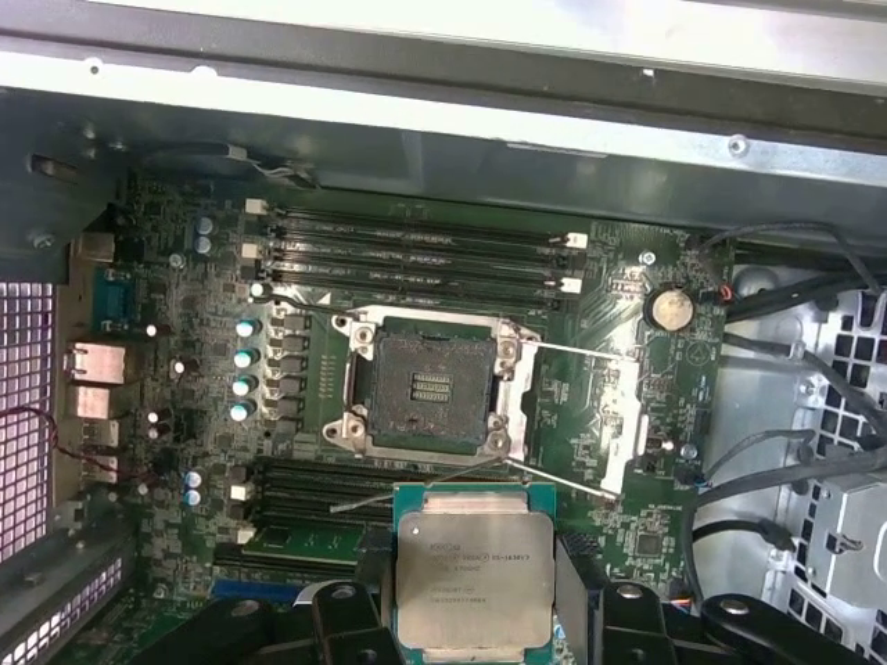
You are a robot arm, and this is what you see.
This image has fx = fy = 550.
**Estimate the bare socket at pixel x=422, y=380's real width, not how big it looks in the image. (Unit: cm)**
8.7 cm

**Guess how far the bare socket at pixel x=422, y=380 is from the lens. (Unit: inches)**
10.7 in

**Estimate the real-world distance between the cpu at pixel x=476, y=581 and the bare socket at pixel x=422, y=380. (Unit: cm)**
13.2 cm

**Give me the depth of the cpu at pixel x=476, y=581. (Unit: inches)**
5.9 in

